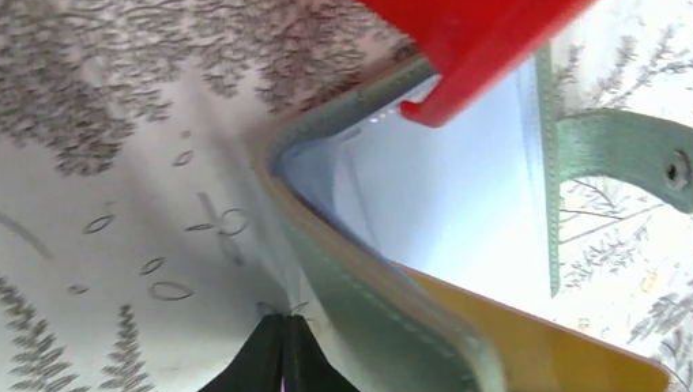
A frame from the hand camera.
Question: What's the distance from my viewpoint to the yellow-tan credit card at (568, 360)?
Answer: Seen from the camera, the yellow-tan credit card at (568, 360) lies at a depth of 9.3 cm.

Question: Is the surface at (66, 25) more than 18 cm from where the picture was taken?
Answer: No.

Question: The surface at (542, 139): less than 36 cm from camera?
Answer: Yes.

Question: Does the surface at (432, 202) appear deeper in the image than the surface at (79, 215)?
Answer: Yes.

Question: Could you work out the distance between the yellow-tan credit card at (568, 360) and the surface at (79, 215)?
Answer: The distance separating the yellow-tan credit card at (568, 360) and the surface at (79, 215) is roughly 9.1 cm.

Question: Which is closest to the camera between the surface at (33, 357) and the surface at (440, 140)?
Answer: Comparing how far the surface at (33, 357) and the surface at (440, 140) are from the camera, the nearer is the surface at (33, 357).

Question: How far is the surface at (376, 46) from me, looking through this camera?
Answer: The distance from the camera to the surface at (376, 46) comes out to 13.6 cm.

